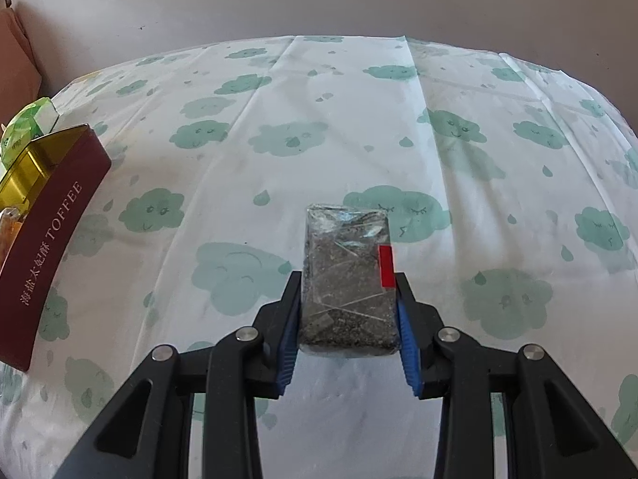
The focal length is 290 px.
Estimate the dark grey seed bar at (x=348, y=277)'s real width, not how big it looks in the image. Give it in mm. ~34 millimetres
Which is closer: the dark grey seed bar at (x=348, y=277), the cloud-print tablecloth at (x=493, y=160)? the dark grey seed bar
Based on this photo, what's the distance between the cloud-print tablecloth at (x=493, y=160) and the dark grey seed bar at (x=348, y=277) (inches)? ~7 inches
